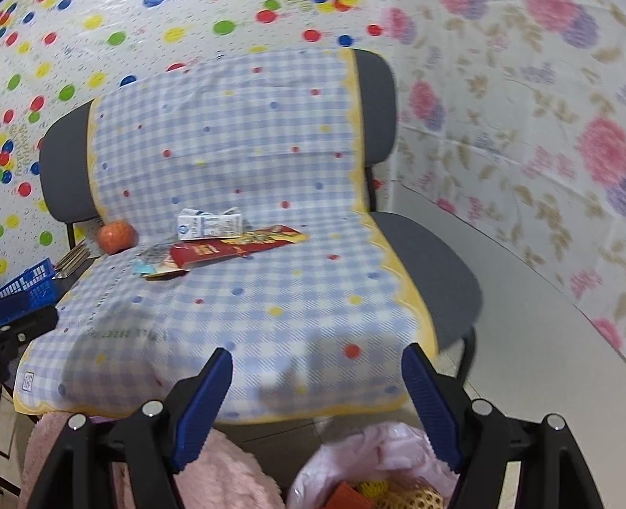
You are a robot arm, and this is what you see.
farther from camera: the point at (215, 458) or the point at (148, 420)?
Answer: the point at (215, 458)
If I'm looking through this camera, how far away is the glossy red wrapper in cm? Round it. Not visible? Then just say "unknown".
Answer: 43 centimetres
At which pixel can you see a pink-lined bin, and how far away, in cm? Not visible? Then just say "unknown".
Answer: (316, 467), 31 centimetres
Give the pixel coordinates of a crumpled white carton. Not visible? Then just say "unknown".
Answer: (210, 225)
